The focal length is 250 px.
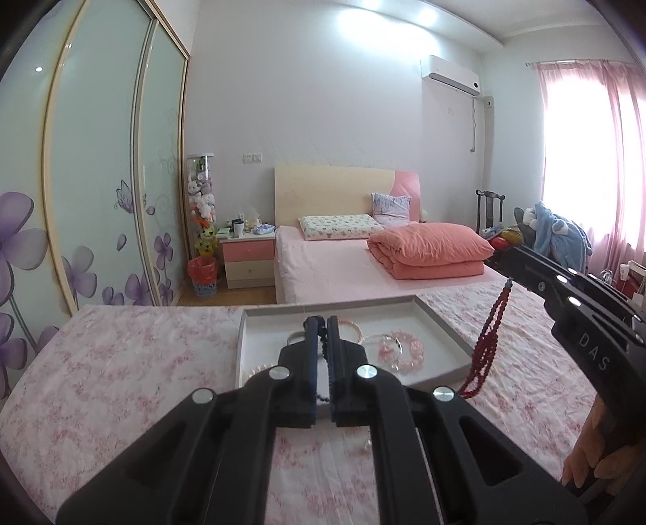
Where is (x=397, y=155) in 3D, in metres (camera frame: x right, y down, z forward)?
(0.767, -1.109, 2.295)

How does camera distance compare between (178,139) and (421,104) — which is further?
(421,104)

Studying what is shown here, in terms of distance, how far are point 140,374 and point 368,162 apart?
7.945ft

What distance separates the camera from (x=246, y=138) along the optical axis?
1.957 metres

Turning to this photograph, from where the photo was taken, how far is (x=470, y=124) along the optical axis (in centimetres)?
231.2

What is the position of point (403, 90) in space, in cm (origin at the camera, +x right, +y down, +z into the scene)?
(86.1, -182.5, 204.6)

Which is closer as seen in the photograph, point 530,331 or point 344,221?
point 530,331

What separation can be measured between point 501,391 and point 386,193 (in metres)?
2.288

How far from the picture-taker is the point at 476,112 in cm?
226.0

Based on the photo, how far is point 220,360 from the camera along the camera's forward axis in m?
0.324

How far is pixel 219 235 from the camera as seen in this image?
77.08 inches

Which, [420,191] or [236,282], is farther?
[420,191]

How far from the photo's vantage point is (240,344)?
0.326 m

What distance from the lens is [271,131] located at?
6.508ft

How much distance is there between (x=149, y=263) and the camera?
133.0cm

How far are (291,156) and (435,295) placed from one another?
1969 mm

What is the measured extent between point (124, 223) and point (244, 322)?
49.34 inches

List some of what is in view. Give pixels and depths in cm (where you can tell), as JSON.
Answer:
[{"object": "floral cloth", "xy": [120, 363], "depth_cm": 27.1}, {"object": "tray", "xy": [446, 330], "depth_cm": 36.4}, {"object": "red bead necklace", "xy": [487, 343]}]
